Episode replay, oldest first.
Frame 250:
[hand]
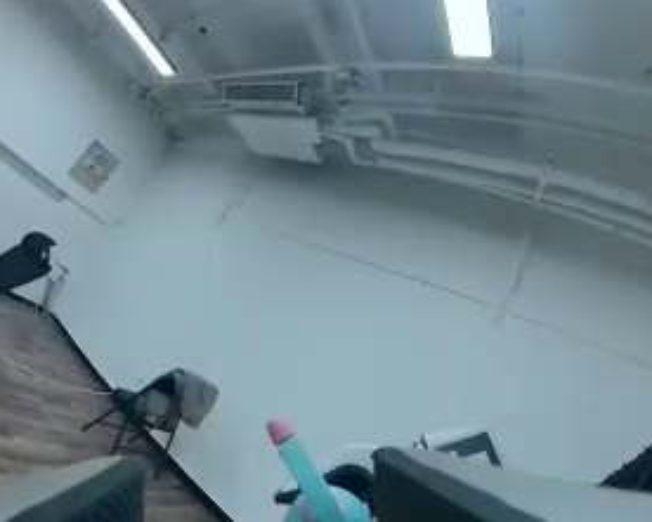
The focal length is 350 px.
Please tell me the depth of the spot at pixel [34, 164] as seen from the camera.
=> 12.1 feet.
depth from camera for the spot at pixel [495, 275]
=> 9.1 feet.
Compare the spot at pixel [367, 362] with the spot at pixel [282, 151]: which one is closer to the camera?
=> The spot at pixel [367, 362].
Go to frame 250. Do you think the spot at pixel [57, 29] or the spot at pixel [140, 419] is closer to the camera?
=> The spot at pixel [140, 419].
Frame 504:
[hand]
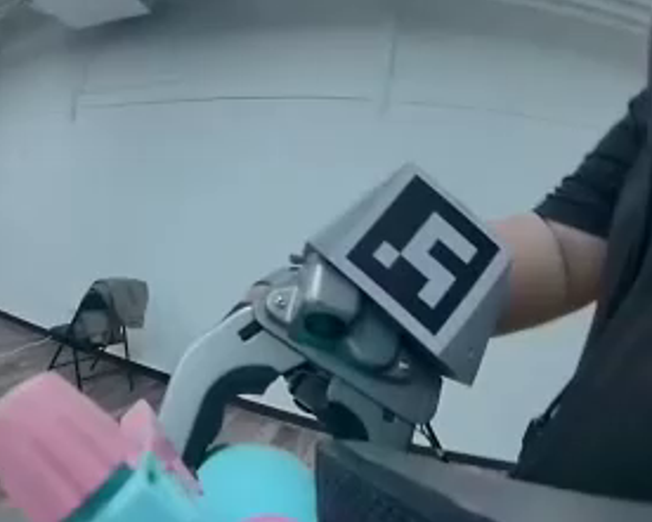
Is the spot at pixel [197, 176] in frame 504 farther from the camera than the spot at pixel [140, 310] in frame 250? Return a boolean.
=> False
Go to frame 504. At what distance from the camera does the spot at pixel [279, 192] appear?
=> 8.9 feet.
